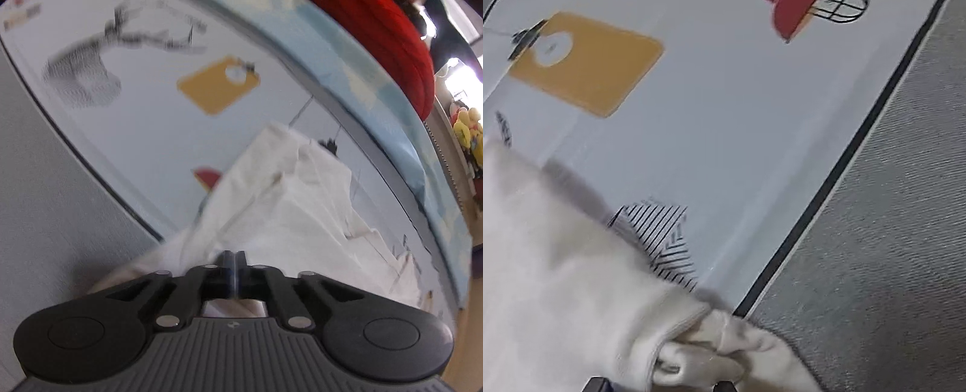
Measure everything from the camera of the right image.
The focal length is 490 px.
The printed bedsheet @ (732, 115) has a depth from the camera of 24.2 centimetres.
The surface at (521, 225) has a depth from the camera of 18.1 centimetres.
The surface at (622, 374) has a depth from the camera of 15.2 centimetres.
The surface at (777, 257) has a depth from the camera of 20.4 centimetres.
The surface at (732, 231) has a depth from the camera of 21.5 centimetres.
